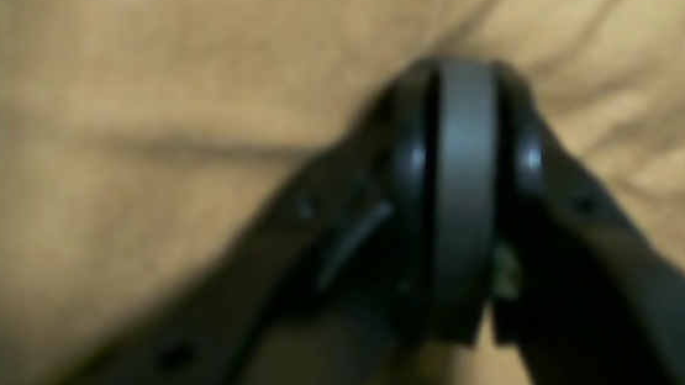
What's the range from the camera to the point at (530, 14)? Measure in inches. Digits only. 4.6
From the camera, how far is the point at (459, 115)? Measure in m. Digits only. 0.093
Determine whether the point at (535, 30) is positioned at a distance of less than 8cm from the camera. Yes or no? no
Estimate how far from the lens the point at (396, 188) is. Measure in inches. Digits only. 3.5
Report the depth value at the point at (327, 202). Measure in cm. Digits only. 8.8
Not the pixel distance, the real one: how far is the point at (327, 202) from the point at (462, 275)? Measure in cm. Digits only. 2.3
